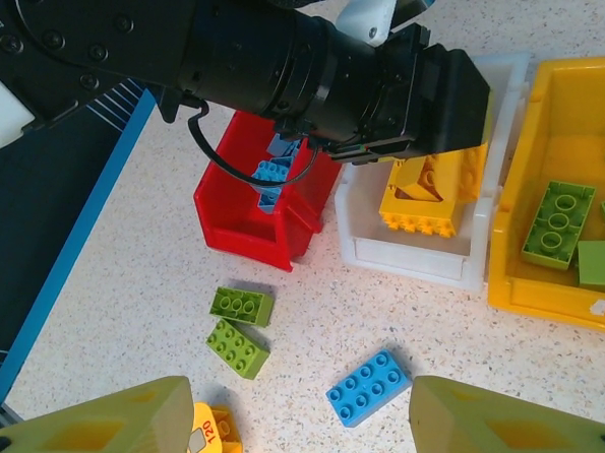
Is the tool center point of the end effector to the left of the red bin at x=226, y=212? Reply YES or NO.

NO

Does moving the red bin at x=226, y=212 to where the narrow green brick at x=562, y=212 is mean moving it farther from the camera or closer to the camera?

Closer

Across the image, toward the blue brick at x=379, y=380, which way does the narrow green brick at x=562, y=212 need to go? Left or right?

Left

To be placed on the narrow green brick at x=562, y=212, does the blue brick at x=379, y=380 have to go down or up in the frame?

Up

Tell me whether the red bin at x=226, y=212 needs to go down or up in the image to reach the blue brick at x=379, y=380.

Down

